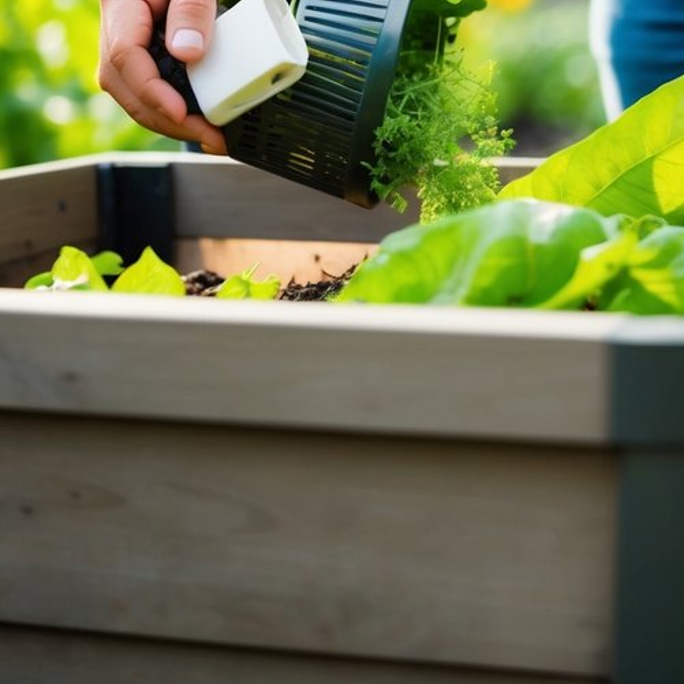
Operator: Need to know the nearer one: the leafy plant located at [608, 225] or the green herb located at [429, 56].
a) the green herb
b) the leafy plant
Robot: b
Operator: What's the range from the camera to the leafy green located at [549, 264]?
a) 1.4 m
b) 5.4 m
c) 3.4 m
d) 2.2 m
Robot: a
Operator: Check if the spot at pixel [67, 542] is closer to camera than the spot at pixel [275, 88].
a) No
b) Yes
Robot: b
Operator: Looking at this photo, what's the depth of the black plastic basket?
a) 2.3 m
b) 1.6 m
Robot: b
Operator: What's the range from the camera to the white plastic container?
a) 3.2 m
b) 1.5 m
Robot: b
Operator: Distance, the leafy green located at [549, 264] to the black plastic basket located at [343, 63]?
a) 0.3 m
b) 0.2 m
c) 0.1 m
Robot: a
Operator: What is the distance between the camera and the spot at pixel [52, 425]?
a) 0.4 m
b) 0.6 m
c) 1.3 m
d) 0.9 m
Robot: c
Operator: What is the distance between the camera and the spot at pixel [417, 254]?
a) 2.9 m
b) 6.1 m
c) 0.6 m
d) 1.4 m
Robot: d
